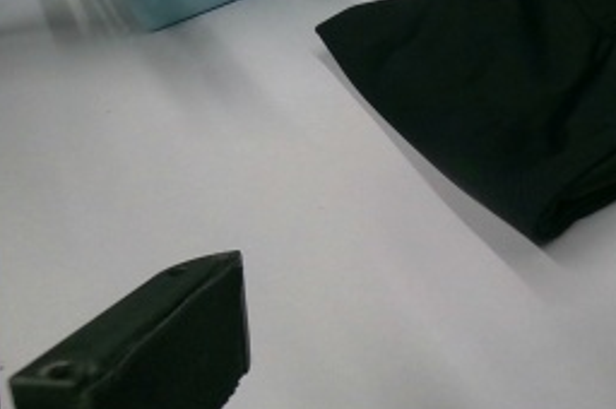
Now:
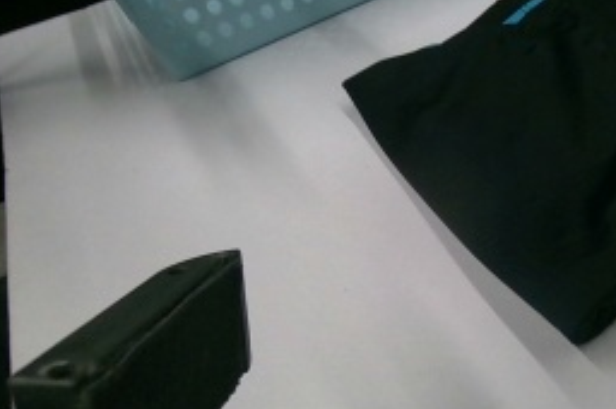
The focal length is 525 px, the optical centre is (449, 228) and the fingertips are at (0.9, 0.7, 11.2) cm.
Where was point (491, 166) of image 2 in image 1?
[458, 96]
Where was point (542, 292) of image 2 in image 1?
[505, 193]
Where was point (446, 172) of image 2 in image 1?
[416, 102]
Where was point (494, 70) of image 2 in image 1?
[462, 14]
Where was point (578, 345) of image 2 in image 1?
[539, 245]
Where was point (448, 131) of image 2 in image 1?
[418, 67]
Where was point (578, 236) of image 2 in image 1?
[537, 145]
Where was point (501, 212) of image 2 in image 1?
[467, 133]
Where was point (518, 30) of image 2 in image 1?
out of view
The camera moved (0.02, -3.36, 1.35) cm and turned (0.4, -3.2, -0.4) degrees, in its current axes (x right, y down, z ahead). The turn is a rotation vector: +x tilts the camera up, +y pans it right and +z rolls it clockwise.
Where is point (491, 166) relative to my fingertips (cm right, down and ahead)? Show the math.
Match in image 1: (458, 96)
Lens distortion: small
With the camera's turn undone = (458, 96) rotated by (-0.4, 3.2, 0.4) degrees = (488, 100)
Shift in y = 100 - 166 = -66 px
Pixels from centre = 100 - 228 = -128 px
Depth = (focal length * move down - pixels from centre * move ahead) / shift = (525 * (-3.36) - (-128) * 1.35) / (-66) = (-1764 - (-172.8)) / (-66) = -1591.2 / (-66) = 24.1 cm
Right of the camera = (x - centre x) * depth / focal length = (491 - 449) * 24.1 / 525 = 1.9 cm
Down from the camera = (y - centre y) * depth / focal length = (166 - 228) * 24.1 / 525 = -2.8 cm
From the fingertips = (right, down, depth) - fingertips = (1.9, -2.8, 24.1) - (0.9, 0.7, 11.2) = (1.0, -3.5, 12.9) cm
Between the fingers? no
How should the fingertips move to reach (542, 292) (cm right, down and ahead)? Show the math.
Match in image 1: (505, 193)
Lens distortion: small
With the camera's turn undone = (505, 193) rotated by (-0.4, 3.2, 0.4) degrees = (535, 197)
Shift in y = 197 - 292 = -95 px
Pixels from centre = 197 - 228 = -31 px
Depth = (focal length * move down - pixels from centre * move ahead) / shift = (525 * (-3.36) - (-31) * 1.35) / (-95) = (-1764 - (-41.85)) / (-95) = -1722.15 / (-95) = 18.1 cm
Right of the camera = (x - centre x) * depth / focal length = (542 - 449) * 18.1 / 525 = 3.2 cm
Down from the camera = (y - centre y) * depth / focal length = (292 - 228) * 18.1 / 525 = 2.2 cm
From the fingertips = (right, down, depth) - fingertips = (3.2, 2.2, 18.1) - (0.9, 0.7, 11.2) = (2.3, 1.5, 6.9) cm
Between the fingers? no
